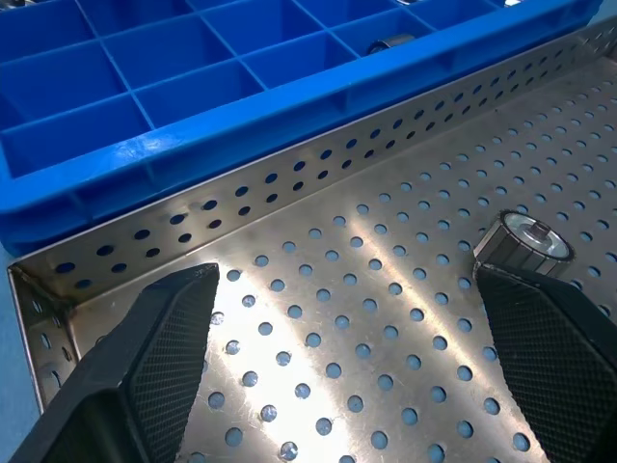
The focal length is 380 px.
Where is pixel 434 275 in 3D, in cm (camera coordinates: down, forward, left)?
(2.3, 19.2, -6.7)

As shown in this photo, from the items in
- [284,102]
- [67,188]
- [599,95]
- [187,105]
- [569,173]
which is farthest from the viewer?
[599,95]

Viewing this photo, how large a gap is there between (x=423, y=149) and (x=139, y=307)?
0.695ft

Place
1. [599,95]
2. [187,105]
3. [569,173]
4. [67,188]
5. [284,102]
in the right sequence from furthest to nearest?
[599,95] > [569,173] > [187,105] > [284,102] > [67,188]

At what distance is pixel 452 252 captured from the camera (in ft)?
0.66

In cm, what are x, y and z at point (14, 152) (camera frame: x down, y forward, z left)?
(-3.5, 17.2, 13.1)

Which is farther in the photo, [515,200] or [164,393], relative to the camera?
[515,200]

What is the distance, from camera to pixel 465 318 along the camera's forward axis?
18.0 centimetres

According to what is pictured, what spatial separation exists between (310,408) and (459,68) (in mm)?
200

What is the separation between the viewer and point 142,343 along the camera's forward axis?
6.3cm

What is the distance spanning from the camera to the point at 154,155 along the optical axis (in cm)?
14.4

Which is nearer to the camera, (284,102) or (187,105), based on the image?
(284,102)

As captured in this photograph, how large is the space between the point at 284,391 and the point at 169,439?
0.311ft

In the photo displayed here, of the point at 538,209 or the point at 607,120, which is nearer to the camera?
the point at 538,209

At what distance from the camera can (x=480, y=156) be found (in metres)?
0.24

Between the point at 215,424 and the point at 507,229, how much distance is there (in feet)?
0.50

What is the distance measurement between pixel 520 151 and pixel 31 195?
0.27 meters

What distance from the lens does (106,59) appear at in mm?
211

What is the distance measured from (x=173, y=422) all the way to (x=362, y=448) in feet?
0.34

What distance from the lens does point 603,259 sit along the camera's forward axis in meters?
0.20

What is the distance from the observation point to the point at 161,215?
0.526 feet

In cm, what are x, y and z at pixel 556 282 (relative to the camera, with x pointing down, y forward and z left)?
(1.1, 7.9, -5.3)

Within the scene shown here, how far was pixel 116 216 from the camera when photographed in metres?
0.15
